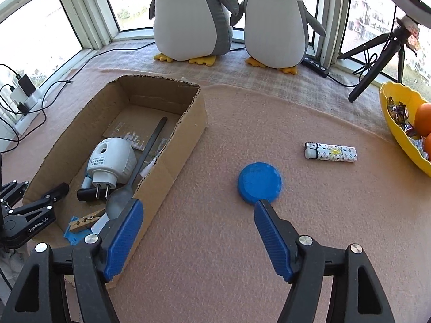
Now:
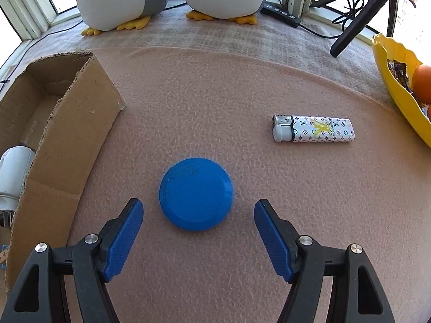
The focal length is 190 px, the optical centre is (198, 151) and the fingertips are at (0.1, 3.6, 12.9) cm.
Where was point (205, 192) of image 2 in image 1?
[266, 182]
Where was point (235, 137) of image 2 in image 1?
[282, 153]
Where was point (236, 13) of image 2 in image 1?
[283, 64]
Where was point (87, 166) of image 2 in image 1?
[183, 161]
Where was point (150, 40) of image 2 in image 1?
[220, 78]
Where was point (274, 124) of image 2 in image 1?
[305, 147]
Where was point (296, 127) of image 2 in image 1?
[319, 150]
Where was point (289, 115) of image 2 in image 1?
[315, 143]
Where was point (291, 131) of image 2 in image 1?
[315, 152]
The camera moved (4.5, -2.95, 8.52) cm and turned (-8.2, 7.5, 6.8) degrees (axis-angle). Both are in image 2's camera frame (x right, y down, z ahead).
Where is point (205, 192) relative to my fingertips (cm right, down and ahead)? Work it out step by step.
Match in image 1: (266, 182)
Lens distortion: small
With the camera's turn undone = (266, 182) rotated by (8.2, -7.5, -6.8) degrees = (240, 148)
Parallax in y = 148 − 192 = -44 px
Pixels from centre = 148 − 151 = -3 px
Depth = (focal length × move down − pixels from centre × move ahead) ÷ parallax = (190 × (-2.95) − (-3) × 8.52) ÷ (-44) = (-560.5 − (-25.56)) ÷ (-44) = -534.94 ÷ (-44) = 12.2 cm
Right of the camera = (x − centre x) × depth ÷ focal length = (205 − 198) × 12.2 ÷ 190 = 0.4 cm
Down from the camera = (y − centre y) × depth ÷ focal length = (192 − 151) × 12.2 ÷ 190 = 2.6 cm
From the fingertips = (right, down, depth) − fingertips = (0.4, 2.6, 12.2) − (0.1, 3.6, 12.9) = (0.3, -1.0, -0.7) cm
Between the fingers? maybe
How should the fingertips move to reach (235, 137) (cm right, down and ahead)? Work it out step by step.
Match in image 1: (282, 153)
Lens distortion: small
With the camera's turn undone = (282, 153) rotated by (8.2, -7.5, -6.8) degrees = (253, 118)
Parallax in y = 118 − 137 = -19 px
Pixels from centre = 118 − 151 = -33 px
Depth = (focal length × move down − pixels from centre × move ahead) ÷ parallax = (190 × (-2.95) − (-33) × 8.52) ÷ (-19) = (-560.5 − (-281.16)) ÷ (-19) = -279.34 ÷ (-19) = 14.7 cm
Right of the camera = (x − centre x) × depth ÷ focal length = (235 − 198) × 14.7 ÷ 190 = 2.9 cm
Down from the camera = (y − centre y) × depth ÷ focal length = (137 − 151) × 14.7 ÷ 190 = -1.1 cm
From the fingertips = (right, down, depth) − fingertips = (2.9, -1.1, 14.7) − (0.1, 3.6, 12.9) = (2.8, -4.7, 1.8) cm
Between the fingers? no
